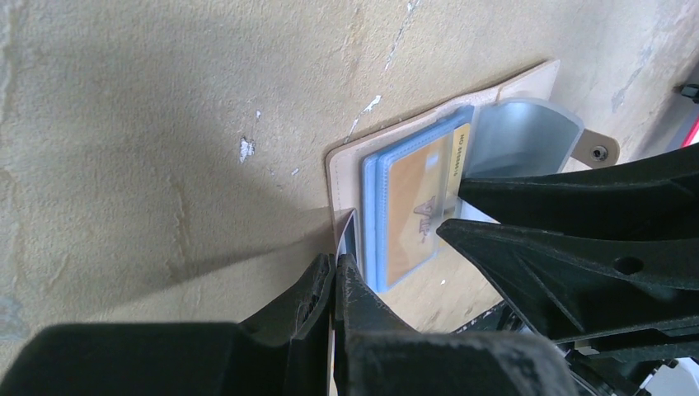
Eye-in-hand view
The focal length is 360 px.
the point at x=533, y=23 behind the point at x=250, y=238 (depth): 4.1 cm
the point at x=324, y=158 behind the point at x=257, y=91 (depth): 3.1 cm
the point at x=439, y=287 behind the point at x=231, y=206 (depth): 15.8 cm
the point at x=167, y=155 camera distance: 10.3 cm
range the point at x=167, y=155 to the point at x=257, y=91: 3.3 cm
